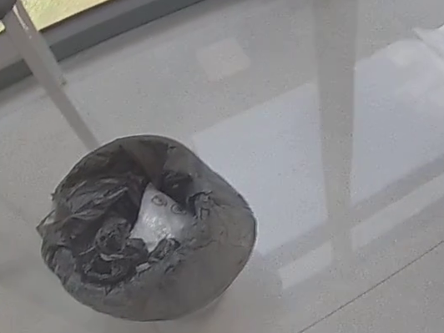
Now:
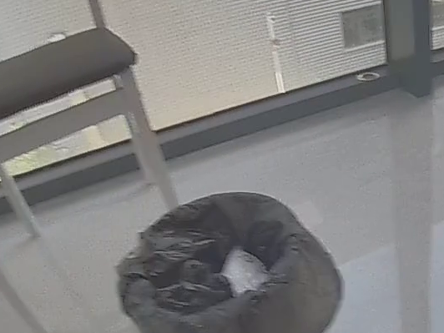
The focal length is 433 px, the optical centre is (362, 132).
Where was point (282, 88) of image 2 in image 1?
out of view
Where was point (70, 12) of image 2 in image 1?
out of view
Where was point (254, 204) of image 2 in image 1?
[163, 149]
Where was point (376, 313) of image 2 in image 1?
[293, 227]
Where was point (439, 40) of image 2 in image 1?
out of view
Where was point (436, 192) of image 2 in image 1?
[355, 91]
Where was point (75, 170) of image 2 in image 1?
out of view
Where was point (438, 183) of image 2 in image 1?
[358, 80]
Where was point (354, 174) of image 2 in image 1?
[272, 68]
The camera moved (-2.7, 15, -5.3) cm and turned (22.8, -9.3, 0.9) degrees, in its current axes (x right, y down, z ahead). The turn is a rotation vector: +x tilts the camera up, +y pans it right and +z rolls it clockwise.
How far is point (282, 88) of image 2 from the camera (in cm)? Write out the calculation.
Match in image 1: out of view, so can't triangulate
Depth by eye ≈ 133.2 cm
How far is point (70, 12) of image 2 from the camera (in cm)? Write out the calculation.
Match in image 1: out of view, so can't triangulate
Depth by eye ≈ 95.1 cm
